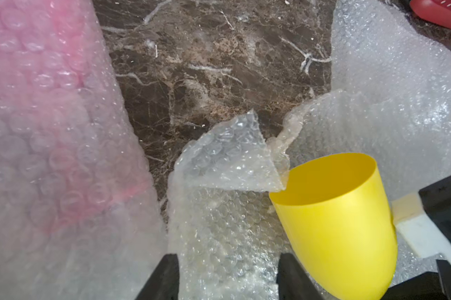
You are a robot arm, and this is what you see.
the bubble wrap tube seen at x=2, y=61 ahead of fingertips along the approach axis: 4 centimeters
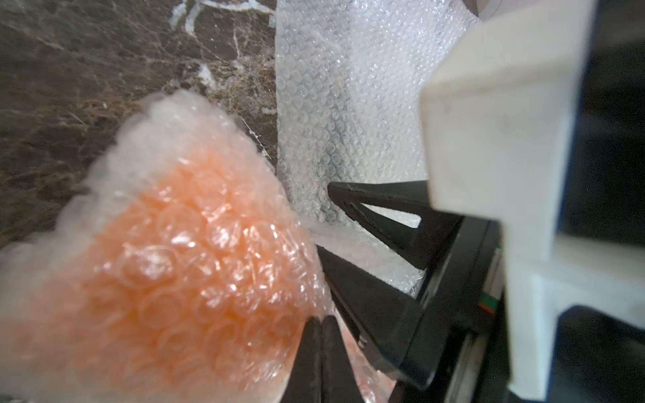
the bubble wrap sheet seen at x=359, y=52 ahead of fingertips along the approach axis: 20 centimeters
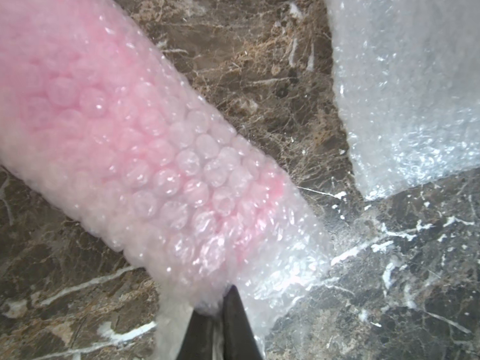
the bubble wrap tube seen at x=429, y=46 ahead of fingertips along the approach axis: 14 centimeters
